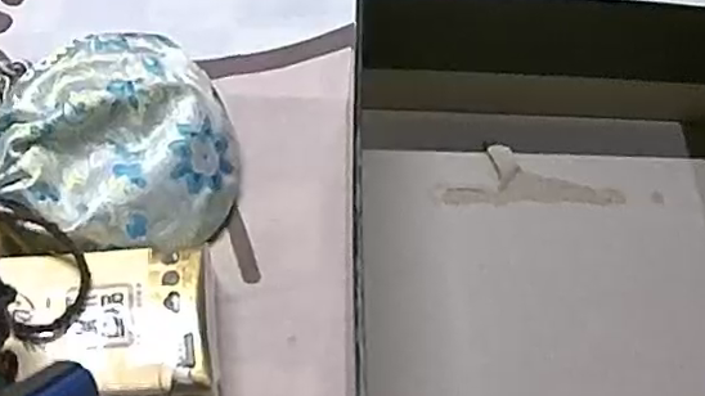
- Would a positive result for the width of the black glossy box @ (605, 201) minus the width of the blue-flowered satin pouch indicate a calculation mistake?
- No
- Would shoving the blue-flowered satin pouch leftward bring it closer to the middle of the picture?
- No
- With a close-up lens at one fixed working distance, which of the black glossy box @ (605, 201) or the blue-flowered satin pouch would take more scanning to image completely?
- The black glossy box
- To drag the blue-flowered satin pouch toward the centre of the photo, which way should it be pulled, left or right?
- Right
